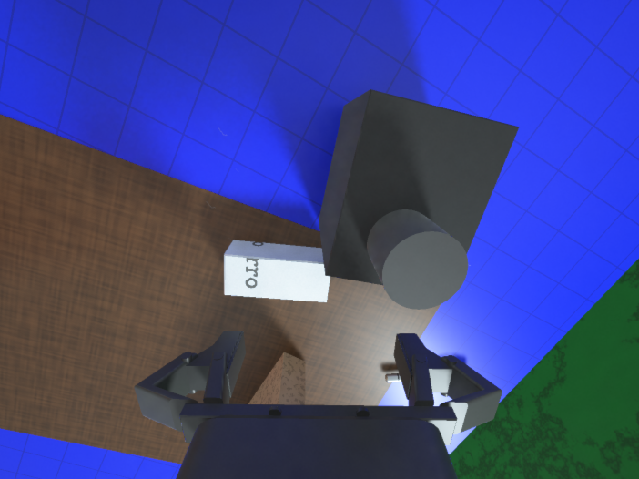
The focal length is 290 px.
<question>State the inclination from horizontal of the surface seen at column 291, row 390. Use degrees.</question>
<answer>90</answer>
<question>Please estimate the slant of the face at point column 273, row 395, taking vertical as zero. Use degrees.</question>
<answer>0</answer>
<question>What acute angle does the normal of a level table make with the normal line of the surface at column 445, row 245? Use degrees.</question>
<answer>0</answer>
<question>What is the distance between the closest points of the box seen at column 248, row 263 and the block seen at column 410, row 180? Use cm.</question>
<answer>1.8</answer>
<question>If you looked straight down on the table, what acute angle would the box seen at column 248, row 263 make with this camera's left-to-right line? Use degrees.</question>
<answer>7</answer>
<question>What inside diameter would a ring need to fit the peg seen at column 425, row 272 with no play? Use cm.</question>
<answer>2.7</answer>
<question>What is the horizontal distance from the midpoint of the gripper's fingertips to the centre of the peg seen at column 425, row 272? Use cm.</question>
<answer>7.7</answer>
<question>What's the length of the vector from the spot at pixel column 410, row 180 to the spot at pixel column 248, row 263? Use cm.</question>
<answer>10.6</answer>
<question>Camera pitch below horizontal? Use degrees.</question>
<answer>69</answer>
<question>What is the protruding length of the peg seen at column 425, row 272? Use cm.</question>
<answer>2.5</answer>
